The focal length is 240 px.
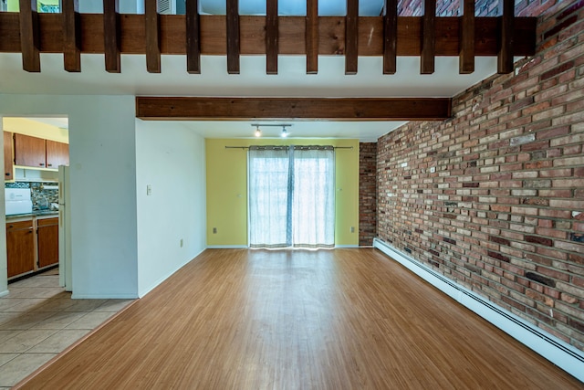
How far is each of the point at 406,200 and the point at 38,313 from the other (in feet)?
15.8

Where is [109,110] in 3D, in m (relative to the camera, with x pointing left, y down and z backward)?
(2.07, -0.95, -2.69)

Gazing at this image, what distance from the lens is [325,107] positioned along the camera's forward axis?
2.77 meters

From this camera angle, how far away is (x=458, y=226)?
268cm

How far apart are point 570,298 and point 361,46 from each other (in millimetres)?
2312

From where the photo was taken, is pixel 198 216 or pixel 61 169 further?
pixel 198 216

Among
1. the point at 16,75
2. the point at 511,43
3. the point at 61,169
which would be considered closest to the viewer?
the point at 511,43

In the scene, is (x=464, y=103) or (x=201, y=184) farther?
(x=201, y=184)

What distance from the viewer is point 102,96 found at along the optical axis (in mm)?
2678

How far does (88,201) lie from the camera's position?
8.91 feet

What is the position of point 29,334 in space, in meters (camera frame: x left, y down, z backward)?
(2.30, 1.22, -2.08)

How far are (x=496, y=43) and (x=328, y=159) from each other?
321 cm

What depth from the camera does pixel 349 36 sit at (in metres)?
1.83

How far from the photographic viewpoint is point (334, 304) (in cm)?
262

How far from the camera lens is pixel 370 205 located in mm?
5199

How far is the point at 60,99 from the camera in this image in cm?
268

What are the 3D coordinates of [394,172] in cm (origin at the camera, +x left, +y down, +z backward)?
(-186, -41, -429)

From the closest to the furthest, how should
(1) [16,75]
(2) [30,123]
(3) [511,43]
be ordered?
(3) [511,43], (1) [16,75], (2) [30,123]

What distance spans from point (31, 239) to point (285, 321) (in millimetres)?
3855

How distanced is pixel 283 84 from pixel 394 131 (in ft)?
8.98

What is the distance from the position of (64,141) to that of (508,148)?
649 cm

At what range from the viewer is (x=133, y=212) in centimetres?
272

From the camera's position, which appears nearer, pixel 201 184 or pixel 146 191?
pixel 146 191
